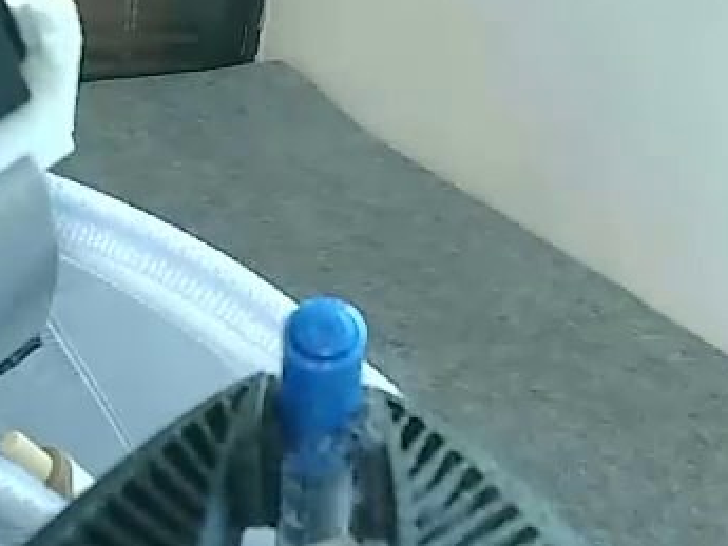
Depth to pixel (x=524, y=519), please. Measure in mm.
The depth is 101 mm.

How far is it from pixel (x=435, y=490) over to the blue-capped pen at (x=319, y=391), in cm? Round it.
It's about 2 cm.

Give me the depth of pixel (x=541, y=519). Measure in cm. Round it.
It's roughly 10 cm from the lens.

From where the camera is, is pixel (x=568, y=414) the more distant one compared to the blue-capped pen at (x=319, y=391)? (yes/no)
Yes.

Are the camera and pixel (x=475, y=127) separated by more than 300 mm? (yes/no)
Yes.

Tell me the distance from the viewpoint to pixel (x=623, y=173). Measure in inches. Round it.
It's roughly 21 in from the lens.

